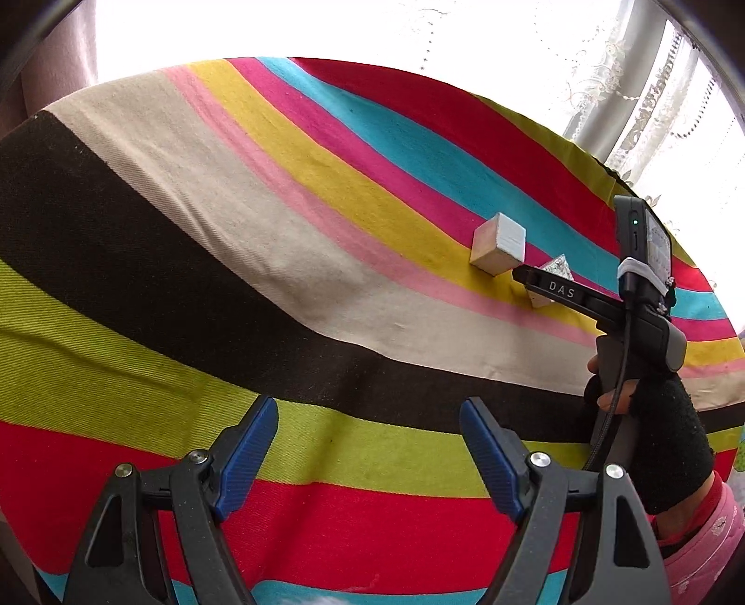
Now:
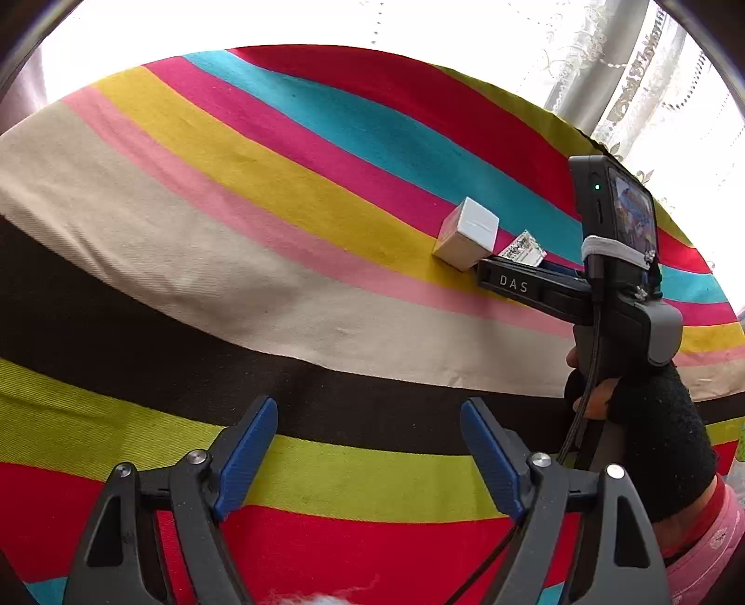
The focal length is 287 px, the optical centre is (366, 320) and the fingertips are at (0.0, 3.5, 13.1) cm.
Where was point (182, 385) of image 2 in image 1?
[264, 362]
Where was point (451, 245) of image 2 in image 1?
[489, 257]
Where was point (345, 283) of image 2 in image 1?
[400, 284]
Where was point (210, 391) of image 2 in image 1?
[288, 370]
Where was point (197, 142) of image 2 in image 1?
[279, 141]
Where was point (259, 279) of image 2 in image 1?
[334, 272]
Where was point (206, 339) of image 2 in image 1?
[289, 321]
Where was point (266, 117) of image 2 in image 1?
[333, 128]
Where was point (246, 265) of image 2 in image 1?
[325, 258]
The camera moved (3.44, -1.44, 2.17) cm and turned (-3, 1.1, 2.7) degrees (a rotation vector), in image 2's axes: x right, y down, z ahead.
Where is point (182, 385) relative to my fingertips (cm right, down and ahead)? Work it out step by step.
In image 1: (264, 362)
Lens distortion: too large to triangulate
Estimated depth ≈ 11.3 cm
Right of the camera ≈ -8.7 cm
Down from the camera ≈ 3.1 cm
Offset = (right, down, depth) − fingertips = (-8.7, 3.1, 11.3) − (0.0, 3.5, 13.1) = (-8.7, -0.4, -1.8) cm
If I closed now, would that point be between the fingertips? no
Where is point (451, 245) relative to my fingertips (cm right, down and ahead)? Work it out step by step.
In image 1: (489, 257)
Lens distortion: too large to triangulate
Estimated depth ≈ 21.0 cm
Right of the camera ≈ 6.6 cm
Down from the camera ≈ -5.8 cm
Offset = (right, down, depth) − fingertips = (6.6, -5.8, 21.0) − (0.0, 3.5, 13.1) = (6.6, -9.3, 7.9) cm
If I closed now, would that point be between the fingertips? no
